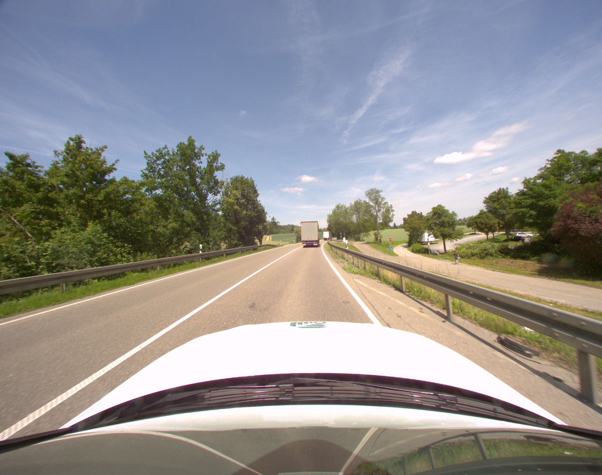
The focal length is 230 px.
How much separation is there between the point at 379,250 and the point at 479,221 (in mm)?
20936

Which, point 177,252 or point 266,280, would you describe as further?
point 177,252

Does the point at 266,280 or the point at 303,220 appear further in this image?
the point at 303,220

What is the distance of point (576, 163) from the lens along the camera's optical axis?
31.0 metres

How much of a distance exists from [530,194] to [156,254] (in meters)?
41.0

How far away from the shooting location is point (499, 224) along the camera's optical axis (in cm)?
5140

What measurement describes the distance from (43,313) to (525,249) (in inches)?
1695

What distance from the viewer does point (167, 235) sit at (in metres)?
19.0

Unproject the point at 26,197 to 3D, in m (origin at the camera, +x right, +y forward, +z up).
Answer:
(-12.98, 10.49, 1.76)

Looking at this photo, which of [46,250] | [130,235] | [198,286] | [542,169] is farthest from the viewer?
[542,169]

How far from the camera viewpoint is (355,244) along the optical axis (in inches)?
2534

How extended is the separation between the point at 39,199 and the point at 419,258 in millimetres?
41904

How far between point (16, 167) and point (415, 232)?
62.3 m

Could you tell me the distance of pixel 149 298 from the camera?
613 centimetres

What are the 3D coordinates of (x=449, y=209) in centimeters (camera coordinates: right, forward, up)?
(2505, 3918, 453)

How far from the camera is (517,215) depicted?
96.0 ft

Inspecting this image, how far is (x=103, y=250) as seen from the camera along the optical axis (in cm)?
1042

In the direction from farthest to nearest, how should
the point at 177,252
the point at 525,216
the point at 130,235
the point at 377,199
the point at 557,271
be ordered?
the point at 377,199, the point at 525,216, the point at 557,271, the point at 177,252, the point at 130,235

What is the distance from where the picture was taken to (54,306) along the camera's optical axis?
5.65 metres

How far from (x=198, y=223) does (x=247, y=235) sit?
1099 cm

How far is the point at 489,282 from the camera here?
19061 mm

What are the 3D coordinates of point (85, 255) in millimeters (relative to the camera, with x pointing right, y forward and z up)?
(-9482, 9704, -801)

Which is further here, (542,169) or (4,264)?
(542,169)
